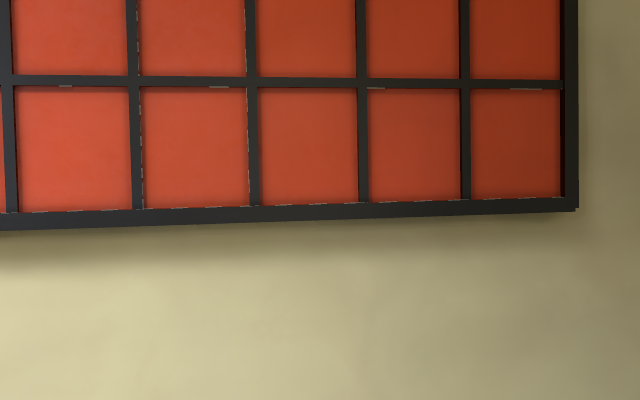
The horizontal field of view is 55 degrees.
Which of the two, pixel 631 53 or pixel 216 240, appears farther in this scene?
pixel 631 53

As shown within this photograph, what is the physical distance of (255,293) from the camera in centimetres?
157.2

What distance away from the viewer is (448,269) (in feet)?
5.465

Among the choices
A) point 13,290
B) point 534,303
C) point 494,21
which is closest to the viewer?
point 13,290

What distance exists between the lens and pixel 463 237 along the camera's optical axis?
1671mm

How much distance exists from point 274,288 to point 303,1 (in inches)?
28.62

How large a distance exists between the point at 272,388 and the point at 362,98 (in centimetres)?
78.2

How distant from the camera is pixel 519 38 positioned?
5.279 ft

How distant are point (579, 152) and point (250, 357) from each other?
1.073 meters

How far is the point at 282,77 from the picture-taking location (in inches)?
58.45

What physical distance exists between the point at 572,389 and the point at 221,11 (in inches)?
55.63

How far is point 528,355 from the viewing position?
5.639 feet

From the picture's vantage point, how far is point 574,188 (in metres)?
1.628

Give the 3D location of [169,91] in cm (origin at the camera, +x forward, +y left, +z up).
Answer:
(145.1, 35.8, 25.8)

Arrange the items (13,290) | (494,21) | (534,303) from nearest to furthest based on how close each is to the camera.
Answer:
(13,290) → (494,21) → (534,303)

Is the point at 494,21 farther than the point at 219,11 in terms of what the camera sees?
Yes

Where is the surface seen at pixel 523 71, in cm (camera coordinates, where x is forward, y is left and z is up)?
(161.4, -53.9, 34.0)

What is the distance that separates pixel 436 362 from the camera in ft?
5.476

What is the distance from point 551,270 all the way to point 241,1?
1112mm

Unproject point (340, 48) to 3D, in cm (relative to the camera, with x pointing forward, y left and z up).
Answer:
(152.2, -5.1, 37.8)

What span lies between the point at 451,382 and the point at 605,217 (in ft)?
2.121

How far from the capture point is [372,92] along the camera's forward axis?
1541 millimetres

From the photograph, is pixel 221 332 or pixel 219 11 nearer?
pixel 219 11
